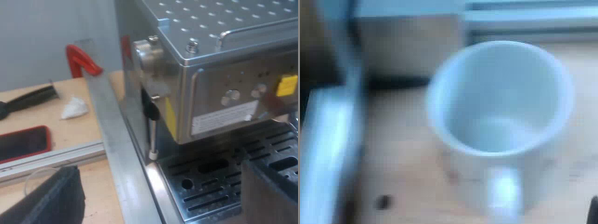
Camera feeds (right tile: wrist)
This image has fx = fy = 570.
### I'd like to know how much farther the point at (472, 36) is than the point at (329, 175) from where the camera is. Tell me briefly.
Roughly 9.6 centimeters farther from the camera.

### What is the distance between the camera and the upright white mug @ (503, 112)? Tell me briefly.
The camera is 40.8 centimeters from the upright white mug @ (503, 112).

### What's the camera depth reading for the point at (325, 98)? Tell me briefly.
Depth: 39.9 centimeters.

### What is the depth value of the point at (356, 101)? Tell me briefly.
Close to 41.5 centimeters.

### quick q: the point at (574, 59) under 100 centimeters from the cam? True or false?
True

